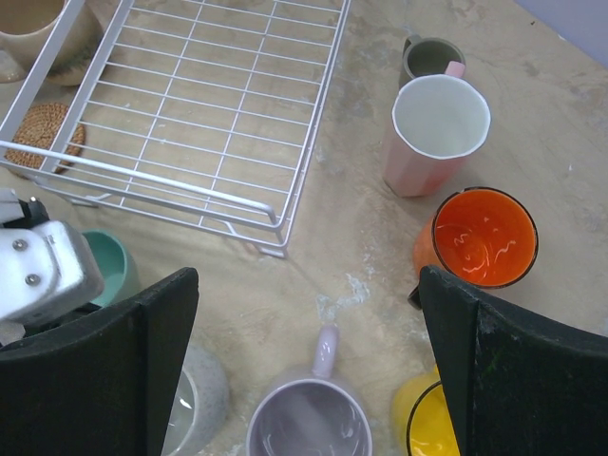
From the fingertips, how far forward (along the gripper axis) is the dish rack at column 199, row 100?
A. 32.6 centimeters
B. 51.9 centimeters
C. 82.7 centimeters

A. 32.6 centimeters

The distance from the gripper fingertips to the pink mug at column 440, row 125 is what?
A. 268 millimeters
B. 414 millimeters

A. 268 millimeters

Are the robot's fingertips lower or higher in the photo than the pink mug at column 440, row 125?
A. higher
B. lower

B. lower

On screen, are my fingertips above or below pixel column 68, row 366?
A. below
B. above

B. above

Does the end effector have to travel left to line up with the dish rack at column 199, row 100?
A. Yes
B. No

A. Yes

